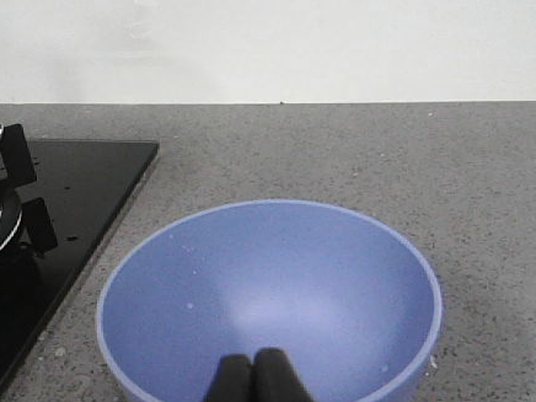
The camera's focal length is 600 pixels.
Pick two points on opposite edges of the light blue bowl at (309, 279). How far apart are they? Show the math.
Actual size ≈ 14.2 cm
Edges: (97, 317), (439, 326)
Apparent size = √((439 − 97)² + (326 − 317)²) = 342 px
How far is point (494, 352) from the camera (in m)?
0.324
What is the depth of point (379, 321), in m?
0.304
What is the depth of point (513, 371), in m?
0.311
